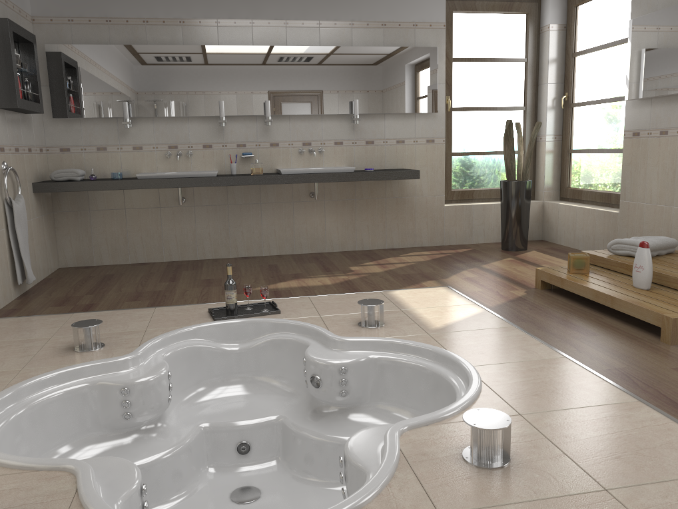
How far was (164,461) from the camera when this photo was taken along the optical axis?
275 centimetres

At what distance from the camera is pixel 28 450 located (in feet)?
8.16

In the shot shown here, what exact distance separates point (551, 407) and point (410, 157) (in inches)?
151

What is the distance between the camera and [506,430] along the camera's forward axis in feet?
6.04

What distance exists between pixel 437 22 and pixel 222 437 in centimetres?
430

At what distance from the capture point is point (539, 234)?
6134 mm

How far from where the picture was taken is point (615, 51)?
16.9ft

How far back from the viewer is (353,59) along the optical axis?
17.7 ft

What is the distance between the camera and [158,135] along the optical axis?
5.26 metres

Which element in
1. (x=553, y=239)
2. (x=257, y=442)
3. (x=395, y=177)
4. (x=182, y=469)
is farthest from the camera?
(x=553, y=239)

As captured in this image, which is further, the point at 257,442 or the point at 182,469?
the point at 257,442

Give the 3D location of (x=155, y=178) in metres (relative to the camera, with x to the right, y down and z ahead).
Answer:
(-1.50, -0.62, 4.84)

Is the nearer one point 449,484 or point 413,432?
point 449,484

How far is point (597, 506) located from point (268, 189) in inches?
171

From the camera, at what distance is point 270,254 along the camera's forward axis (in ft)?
18.5

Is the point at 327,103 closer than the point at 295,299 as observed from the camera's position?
No

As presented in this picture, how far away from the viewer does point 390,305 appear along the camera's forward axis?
147 inches

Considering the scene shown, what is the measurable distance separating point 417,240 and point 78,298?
3172 mm

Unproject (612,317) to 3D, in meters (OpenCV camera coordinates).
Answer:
(1.55, 0.36, 3.34)

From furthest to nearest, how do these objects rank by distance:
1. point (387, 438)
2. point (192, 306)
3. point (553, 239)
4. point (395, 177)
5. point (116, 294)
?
point (553, 239)
point (395, 177)
point (116, 294)
point (192, 306)
point (387, 438)

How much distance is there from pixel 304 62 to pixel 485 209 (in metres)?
2.30

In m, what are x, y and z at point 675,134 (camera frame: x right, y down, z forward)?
(2.43, -0.87, 4.27)

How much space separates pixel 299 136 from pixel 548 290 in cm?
268
